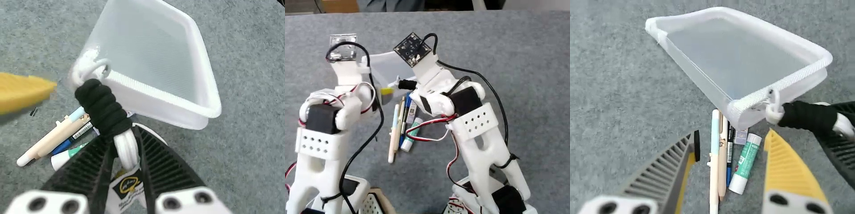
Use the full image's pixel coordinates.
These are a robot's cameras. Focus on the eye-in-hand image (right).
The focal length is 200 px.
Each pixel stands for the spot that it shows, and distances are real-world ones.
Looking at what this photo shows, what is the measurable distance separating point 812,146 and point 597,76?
328mm

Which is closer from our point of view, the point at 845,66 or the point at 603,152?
the point at 603,152

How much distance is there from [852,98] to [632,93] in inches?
13.47

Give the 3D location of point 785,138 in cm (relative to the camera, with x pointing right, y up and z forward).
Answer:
(11.5, -5.0, 30.1)

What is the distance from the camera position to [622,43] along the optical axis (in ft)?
0.98

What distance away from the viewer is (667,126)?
0.28m

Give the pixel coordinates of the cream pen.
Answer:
(715, 161)

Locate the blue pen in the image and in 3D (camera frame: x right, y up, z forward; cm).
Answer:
[730,153], at (3.1, -6.8, 27.9)

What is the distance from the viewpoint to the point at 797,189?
0.08m

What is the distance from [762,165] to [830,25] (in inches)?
10.54

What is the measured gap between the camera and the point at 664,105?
28.8cm

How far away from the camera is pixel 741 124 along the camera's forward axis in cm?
16.4

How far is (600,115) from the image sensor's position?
0.27 metres

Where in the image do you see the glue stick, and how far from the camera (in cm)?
(746, 165), 26.9 cm

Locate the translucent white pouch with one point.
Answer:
(748, 62)

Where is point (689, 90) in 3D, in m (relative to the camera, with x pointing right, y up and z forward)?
(-0.028, 0.022, 0.297)

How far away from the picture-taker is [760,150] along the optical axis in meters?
0.29

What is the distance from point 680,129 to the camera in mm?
284

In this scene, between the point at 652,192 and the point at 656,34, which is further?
the point at 656,34

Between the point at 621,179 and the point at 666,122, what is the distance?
3.55 inches

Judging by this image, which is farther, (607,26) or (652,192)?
(607,26)
